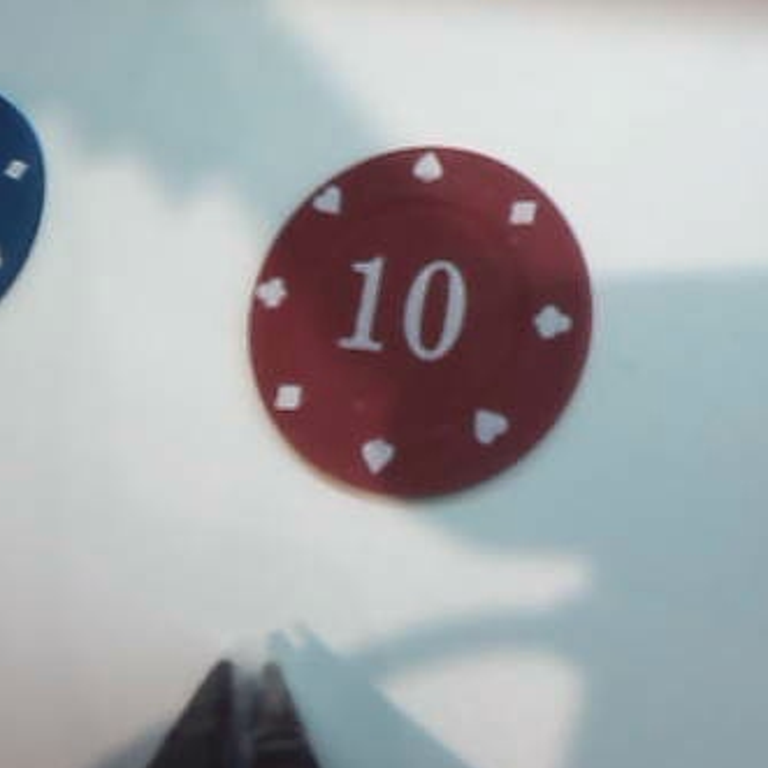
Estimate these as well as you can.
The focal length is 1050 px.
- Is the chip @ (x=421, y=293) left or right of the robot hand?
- right
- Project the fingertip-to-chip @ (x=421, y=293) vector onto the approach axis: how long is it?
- 0.034 meters
